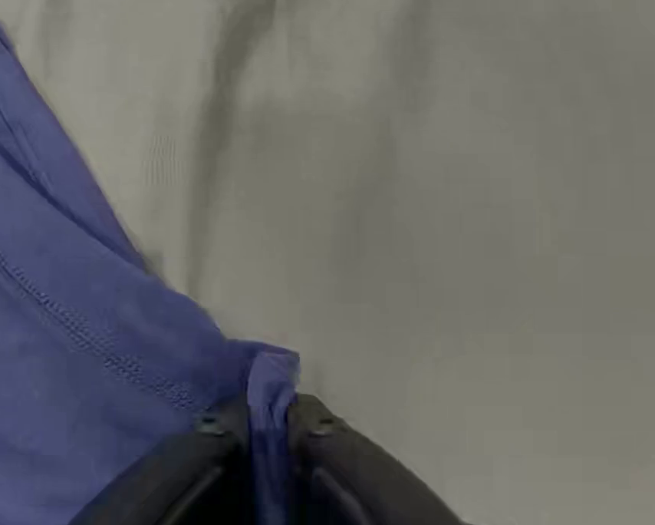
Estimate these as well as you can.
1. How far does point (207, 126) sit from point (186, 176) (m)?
0.020 m.
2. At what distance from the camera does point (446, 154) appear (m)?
0.152 m.
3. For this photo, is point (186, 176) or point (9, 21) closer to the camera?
Point (186, 176).
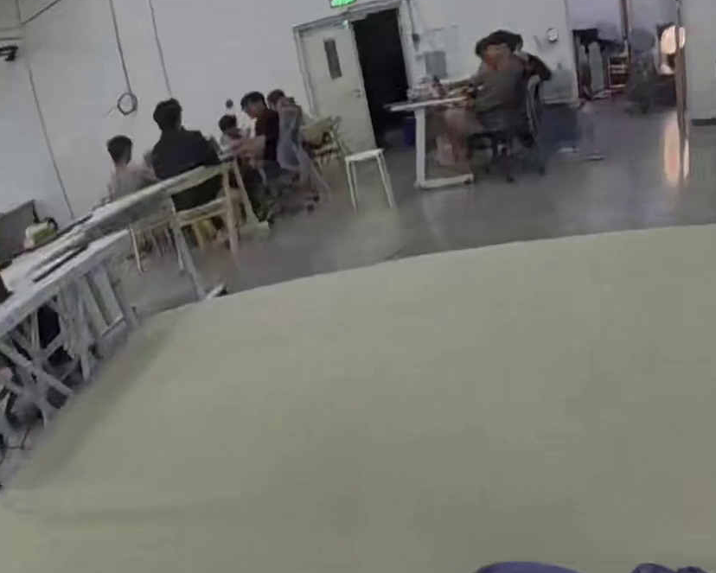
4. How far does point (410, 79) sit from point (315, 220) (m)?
3.180 m.
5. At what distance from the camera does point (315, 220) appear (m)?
4.189 m.
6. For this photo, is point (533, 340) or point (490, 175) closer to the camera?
Point (533, 340).
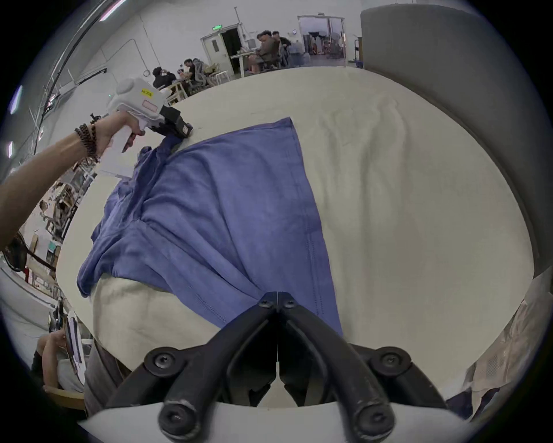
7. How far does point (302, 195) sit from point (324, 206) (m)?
0.030 m.
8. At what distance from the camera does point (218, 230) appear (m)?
0.190 m.
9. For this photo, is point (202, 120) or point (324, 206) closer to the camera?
Point (324, 206).
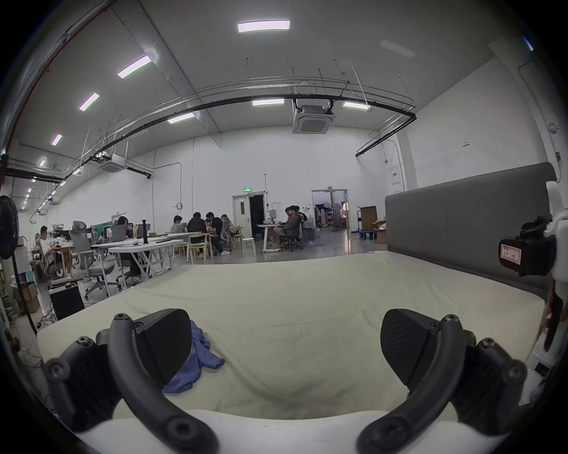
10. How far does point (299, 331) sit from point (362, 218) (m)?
5.695 m.
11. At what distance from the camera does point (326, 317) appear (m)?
0.516 m.
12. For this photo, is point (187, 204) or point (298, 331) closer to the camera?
Point (298, 331).
